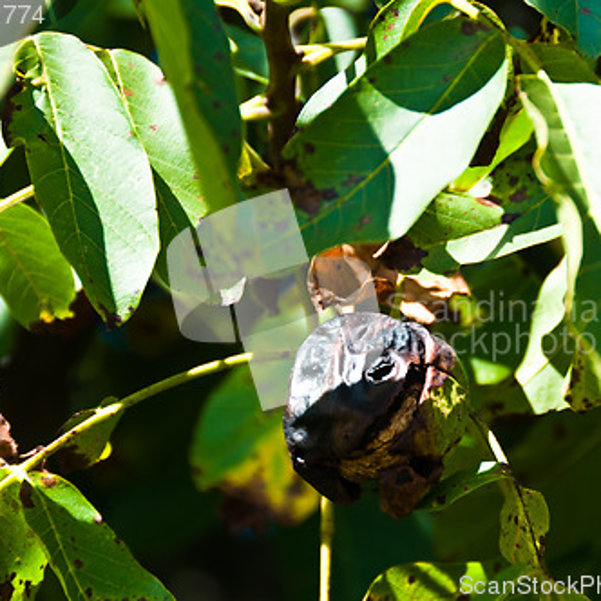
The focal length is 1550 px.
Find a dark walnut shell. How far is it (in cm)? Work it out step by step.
Location: (373, 410)
Opposite edges: (377, 314), (382, 509)
Size in the image = sqrt((382 - 377)^2 + (509 - 314)^2) = 195 px
Actual size ≈ 4.6 cm
Depth = focal length * actual size / size in the image = 1550 * 4.6 / 195 = 36.6 cm
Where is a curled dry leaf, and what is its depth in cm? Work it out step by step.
Location: (379, 283)
Opposite edges: (310, 270), (467, 294)
Size in the image = sqrt((467 - 310)^2 + (294 - 270)^2) = 159 px
Actual size ≈ 4.2 cm
Depth = focal length * actual size / size in the image = 1550 * 4.2 / 159 = 40.9 cm
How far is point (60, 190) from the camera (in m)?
0.37
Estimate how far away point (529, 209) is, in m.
0.38
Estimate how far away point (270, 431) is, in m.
0.47
